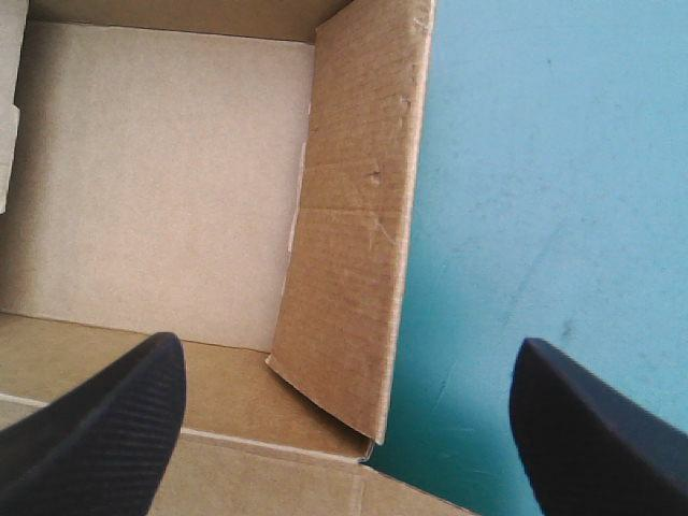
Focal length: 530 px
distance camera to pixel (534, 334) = 28.5 cm
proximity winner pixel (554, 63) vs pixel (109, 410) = Pixel (109, 410)
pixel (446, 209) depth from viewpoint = 29.2 cm
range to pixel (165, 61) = 31.4 cm
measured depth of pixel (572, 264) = 28.3 cm
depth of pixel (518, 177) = 28.8 cm
